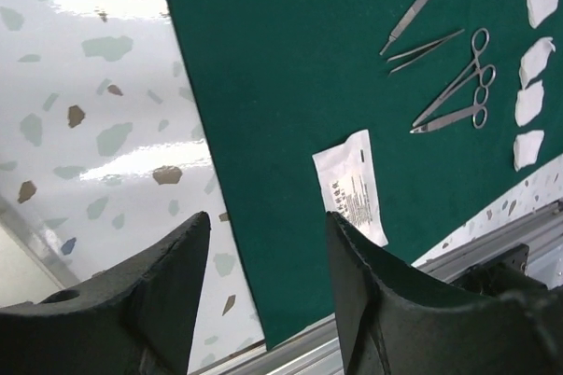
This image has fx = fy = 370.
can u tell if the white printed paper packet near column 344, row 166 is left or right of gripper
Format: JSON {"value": "right"}
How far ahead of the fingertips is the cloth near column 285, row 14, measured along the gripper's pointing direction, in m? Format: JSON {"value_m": 0.164}
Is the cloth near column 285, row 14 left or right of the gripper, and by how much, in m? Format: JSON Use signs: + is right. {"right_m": 0.007}
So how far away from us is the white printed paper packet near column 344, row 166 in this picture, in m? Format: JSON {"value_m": 0.318}
